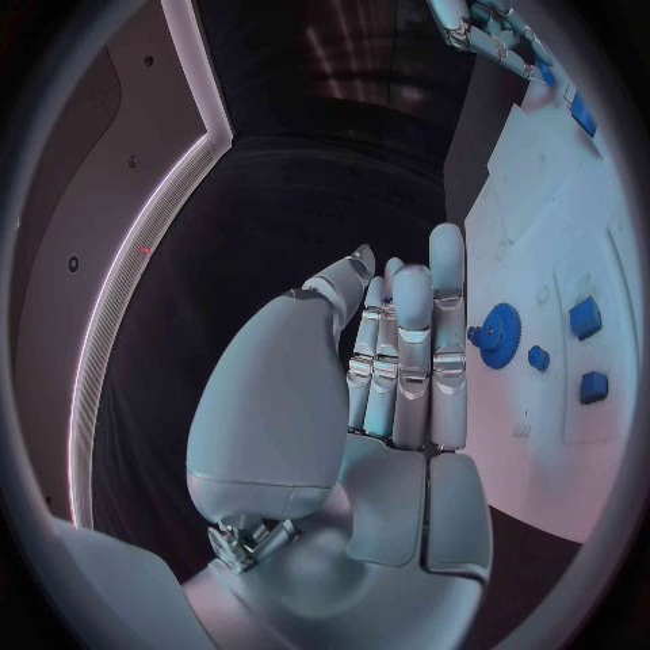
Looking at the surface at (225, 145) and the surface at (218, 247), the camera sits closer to the surface at (218, 247).
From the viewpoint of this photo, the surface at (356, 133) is 41.3 inches away.
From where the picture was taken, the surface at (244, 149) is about 47.7 inches away.
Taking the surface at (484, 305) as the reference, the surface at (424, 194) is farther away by 25.5 inches.
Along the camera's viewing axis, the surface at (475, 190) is 10.7 inches out.
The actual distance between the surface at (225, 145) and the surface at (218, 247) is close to 45.8 inches.
